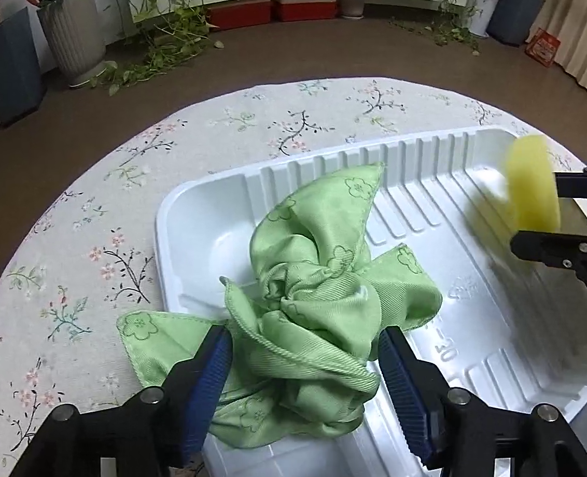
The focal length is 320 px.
Q1. Work out how much farther the floral tablecloth at (73, 284) lies from the camera than the crumpled green cloth at (317, 299) does.
A1. 2.3 in

Q2. Work out how much farther the white plastic tray at (488, 242) lies from the camera than the spot at pixel (263, 382) does.
A2. 3.0 in

Q3. Work out how much farther the spot at pixel (277, 94) lies from the camera than the spot at pixel (223, 437) does.
A3. 6.5 in

Q4. Work out how much farther the spot at pixel (477, 44) lies from the camera than the spot at pixel (229, 426) does.
A4. 58.0 in

Q5. What's the distance from my viewpoint to the spot at pixel (312, 85)?
A5. 10.8 in

Q6. Tell me the distance from the camera to the spot at pixel (116, 122).
A6. 39.4 in

